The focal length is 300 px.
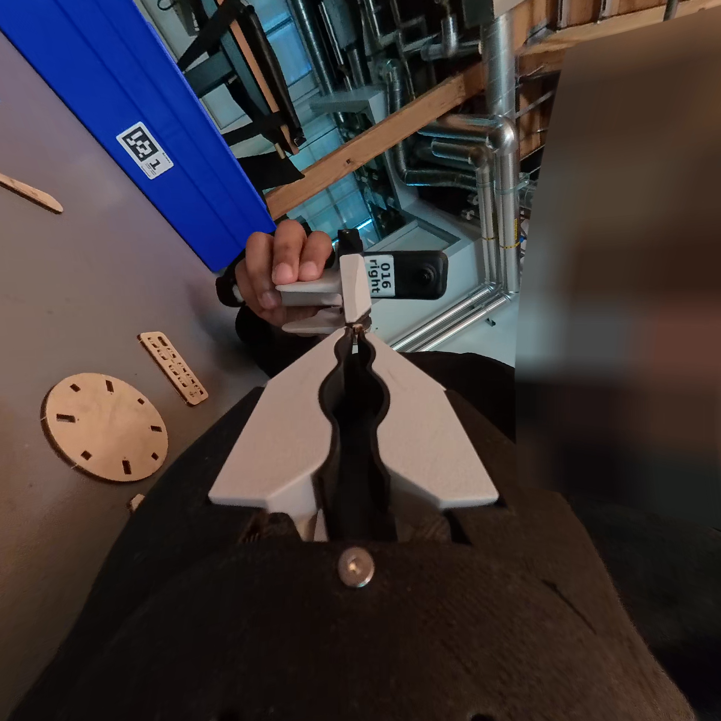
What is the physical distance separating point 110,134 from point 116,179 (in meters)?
0.050

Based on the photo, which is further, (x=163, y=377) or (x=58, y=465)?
(x=163, y=377)

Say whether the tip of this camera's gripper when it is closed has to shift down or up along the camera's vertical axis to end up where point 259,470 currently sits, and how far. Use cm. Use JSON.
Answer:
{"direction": "down", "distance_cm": 4.0}

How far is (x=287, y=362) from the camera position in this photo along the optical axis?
1.128ft

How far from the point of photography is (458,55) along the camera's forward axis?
2.370m

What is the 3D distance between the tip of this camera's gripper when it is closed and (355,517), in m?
0.210

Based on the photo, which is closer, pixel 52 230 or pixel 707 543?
pixel 52 230

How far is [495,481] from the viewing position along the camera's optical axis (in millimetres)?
68

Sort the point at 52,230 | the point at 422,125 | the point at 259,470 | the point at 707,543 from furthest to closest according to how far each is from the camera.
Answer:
the point at 422,125 → the point at 707,543 → the point at 52,230 → the point at 259,470

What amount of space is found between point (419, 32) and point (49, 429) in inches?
179.65

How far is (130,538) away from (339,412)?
13.21 inches

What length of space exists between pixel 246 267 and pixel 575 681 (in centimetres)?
24.8

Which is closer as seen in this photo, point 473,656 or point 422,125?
point 473,656

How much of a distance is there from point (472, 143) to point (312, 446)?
3.193m

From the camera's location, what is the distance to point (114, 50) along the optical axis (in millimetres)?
261

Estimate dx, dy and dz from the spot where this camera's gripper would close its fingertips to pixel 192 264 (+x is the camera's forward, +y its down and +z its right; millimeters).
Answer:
(190, -94, -190)

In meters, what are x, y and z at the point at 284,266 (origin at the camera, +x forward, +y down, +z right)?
(0.201, -0.062, -0.050)

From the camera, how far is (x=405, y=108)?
2.493 m

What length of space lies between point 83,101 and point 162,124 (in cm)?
6.2

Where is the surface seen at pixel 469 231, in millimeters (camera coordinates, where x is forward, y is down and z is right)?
(3377, -1440, 1218)

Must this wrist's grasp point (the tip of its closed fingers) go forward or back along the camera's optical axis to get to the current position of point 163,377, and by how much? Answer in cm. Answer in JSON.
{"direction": "forward", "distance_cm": 3.3}

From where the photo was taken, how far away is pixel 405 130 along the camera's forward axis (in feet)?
8.411

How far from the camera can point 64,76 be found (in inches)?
10.37

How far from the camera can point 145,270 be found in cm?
23.8

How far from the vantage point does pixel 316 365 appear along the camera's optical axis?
10.6 centimetres

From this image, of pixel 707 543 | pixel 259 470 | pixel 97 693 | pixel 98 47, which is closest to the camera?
pixel 97 693

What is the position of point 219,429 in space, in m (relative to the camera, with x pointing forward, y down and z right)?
(0.080, 0.018, -0.037)
